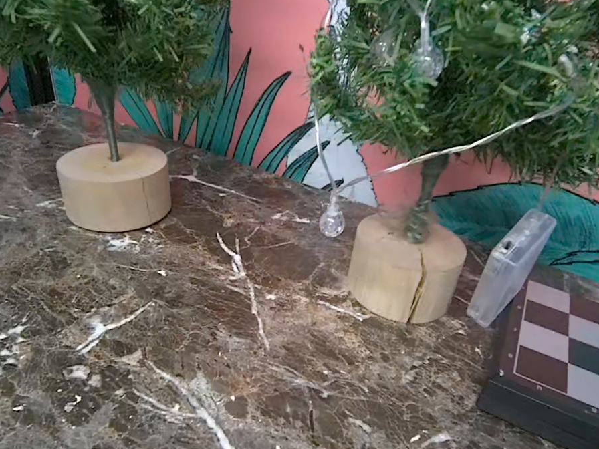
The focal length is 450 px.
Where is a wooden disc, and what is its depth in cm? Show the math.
Position in the image: (114, 193)
Endpoints: (61, 191), (168, 182)
Apparent size = √((168 - 61)² + (191 - 182)²) = 107 px
True size ≈ 10.0 cm
Distance from the camera = focal length × true size / apparent size = 450 × 10.0 / 107 = 42.1 cm
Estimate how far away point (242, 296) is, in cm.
38.7
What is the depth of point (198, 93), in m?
0.408
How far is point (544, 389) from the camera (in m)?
0.291
